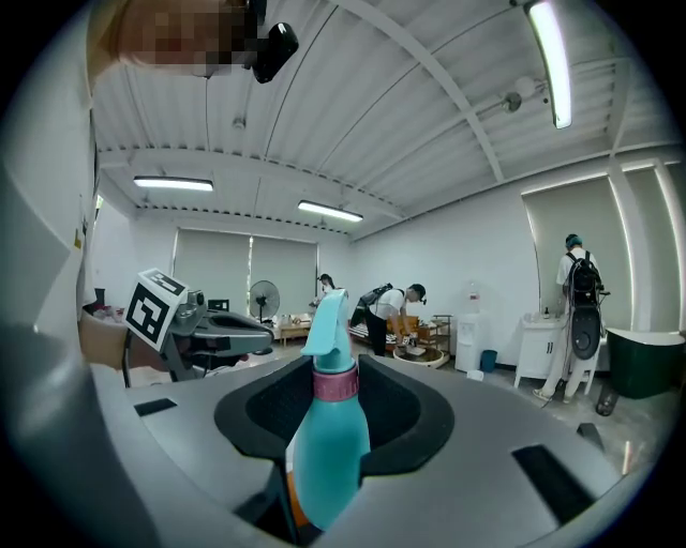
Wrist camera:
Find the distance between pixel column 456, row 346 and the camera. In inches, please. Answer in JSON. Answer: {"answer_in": 83.4}
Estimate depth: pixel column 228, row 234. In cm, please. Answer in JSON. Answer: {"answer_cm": 304.3}
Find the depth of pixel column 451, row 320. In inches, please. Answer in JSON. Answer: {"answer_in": 87.7}
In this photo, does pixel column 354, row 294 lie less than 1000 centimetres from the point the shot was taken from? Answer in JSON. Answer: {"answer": true}
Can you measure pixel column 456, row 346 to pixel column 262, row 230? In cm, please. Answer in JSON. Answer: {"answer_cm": 429.7}
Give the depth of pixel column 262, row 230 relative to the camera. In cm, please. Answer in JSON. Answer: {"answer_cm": 327.6}
